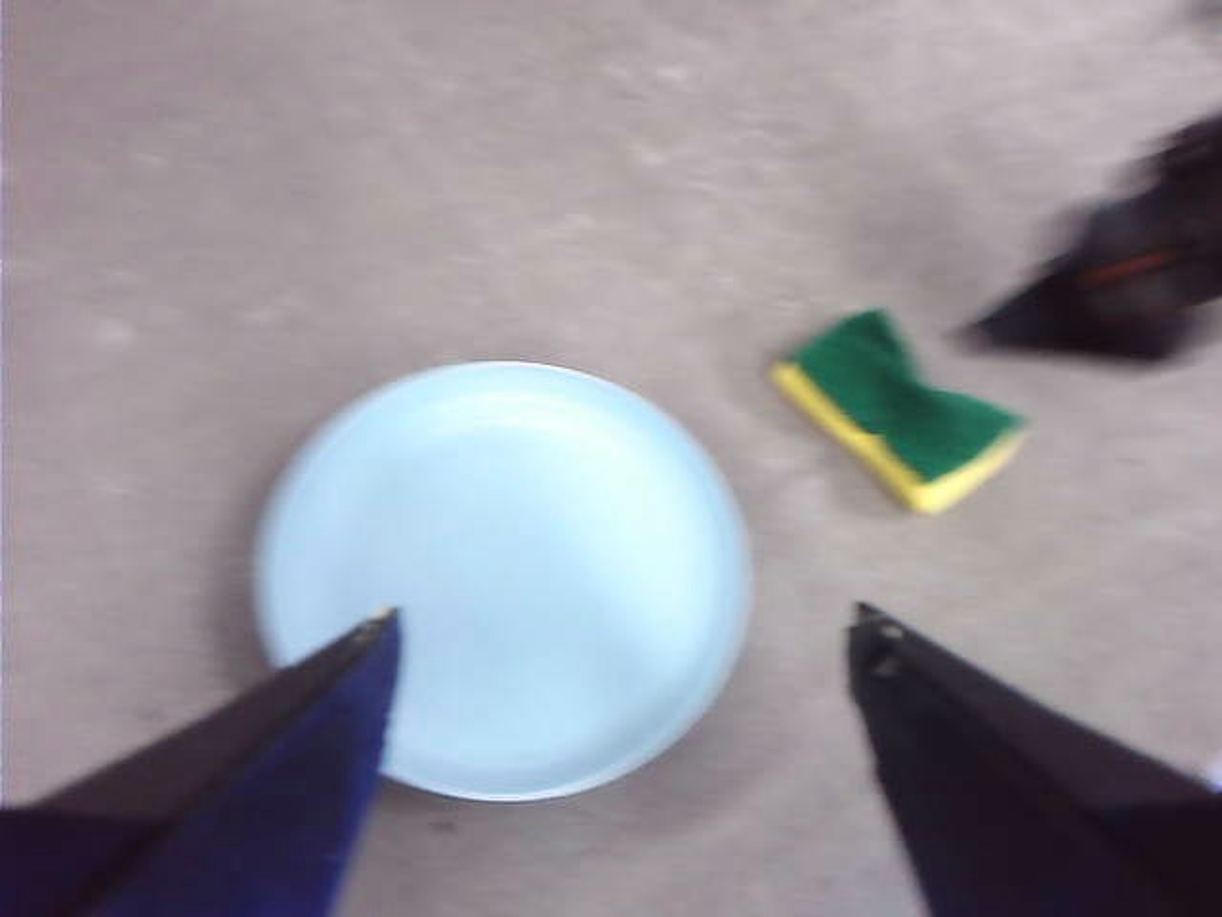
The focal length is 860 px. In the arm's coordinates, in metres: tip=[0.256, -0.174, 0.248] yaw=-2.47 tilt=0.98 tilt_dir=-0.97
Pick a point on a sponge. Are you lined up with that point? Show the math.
Sponge: pixel (898, 405)
Where the gripper would land if lowered vertically: (560, 897)
Gap right in the picture ≈ 0.158 m
Gap up in the picture ≈ 0.218 m
Picture right, in the arm's axes = (cos(yaw), sin(yaw)) = (cos(-2.47), sin(-2.47)) = (-0.783, -0.622)
Picture up, in the arm's axes = (-sin(yaw), cos(yaw)) = (0.622, -0.783)
Move = gap right × picture right + gap up × picture up = 0.158 × (-0.783, -0.622) + 0.218 × (0.622, -0.783) = (0.012, -0.269) m
Target = tip + move = (0.256, -0.174) + (0.012, -0.269) = (0.268, -0.443) m
Distance to move = √(0.012² + (-0.269)²) = 0.269 m
Lined up (within 0.02 m)? 0.269 ≥ 0.02, so no
